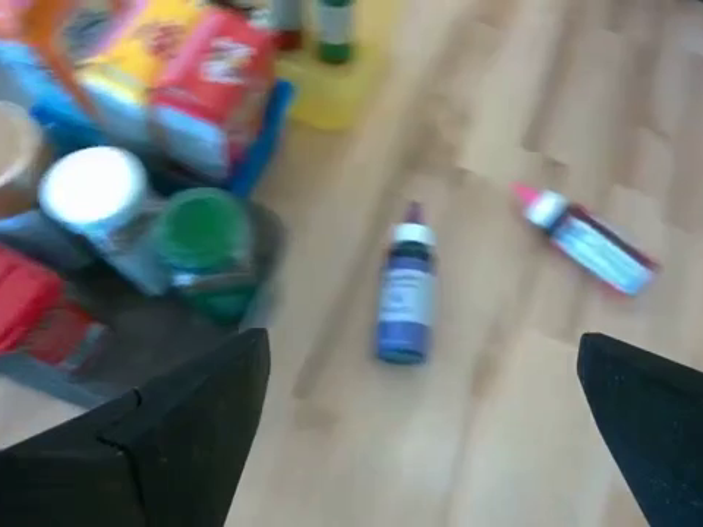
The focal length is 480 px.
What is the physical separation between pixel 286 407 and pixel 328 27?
0.304m

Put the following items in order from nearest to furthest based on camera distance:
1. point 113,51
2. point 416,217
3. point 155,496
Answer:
point 155,496, point 113,51, point 416,217

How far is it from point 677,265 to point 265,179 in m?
0.341

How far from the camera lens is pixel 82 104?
0.299 m

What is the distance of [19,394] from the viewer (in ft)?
1.028

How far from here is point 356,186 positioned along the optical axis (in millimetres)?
387

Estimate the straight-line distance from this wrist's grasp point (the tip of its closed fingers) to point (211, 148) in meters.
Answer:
0.214

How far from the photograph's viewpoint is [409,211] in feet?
1.234

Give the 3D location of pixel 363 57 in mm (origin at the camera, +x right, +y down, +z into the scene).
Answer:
(12, -191, 441)

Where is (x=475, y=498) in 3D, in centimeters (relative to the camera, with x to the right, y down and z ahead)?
(8.0, 15.1, 29.7)

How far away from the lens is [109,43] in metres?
0.263

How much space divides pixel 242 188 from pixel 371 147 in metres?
0.133

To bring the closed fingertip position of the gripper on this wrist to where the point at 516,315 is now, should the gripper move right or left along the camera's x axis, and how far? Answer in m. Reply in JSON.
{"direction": "right", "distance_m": 0.106}

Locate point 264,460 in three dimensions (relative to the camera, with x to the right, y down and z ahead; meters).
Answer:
(-0.055, 0.125, 0.303)

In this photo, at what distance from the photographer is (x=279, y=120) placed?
1.100 feet

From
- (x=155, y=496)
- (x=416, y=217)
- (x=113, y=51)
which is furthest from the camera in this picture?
(x=416, y=217)

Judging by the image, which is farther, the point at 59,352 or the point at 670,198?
the point at 670,198

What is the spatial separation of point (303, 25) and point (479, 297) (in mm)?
277

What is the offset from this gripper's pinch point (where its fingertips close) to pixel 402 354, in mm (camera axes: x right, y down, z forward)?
(16, 39, 198)

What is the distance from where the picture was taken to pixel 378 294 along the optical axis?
1.149 feet

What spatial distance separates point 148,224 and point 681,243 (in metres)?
0.400

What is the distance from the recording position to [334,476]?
11.84 inches

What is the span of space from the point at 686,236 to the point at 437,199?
8.40 inches

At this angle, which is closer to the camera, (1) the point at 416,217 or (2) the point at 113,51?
(2) the point at 113,51

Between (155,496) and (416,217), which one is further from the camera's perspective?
(416,217)

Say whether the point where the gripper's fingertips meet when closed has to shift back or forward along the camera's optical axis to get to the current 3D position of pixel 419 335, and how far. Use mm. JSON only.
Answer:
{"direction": "forward", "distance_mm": 199}

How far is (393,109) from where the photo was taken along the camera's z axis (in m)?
0.419
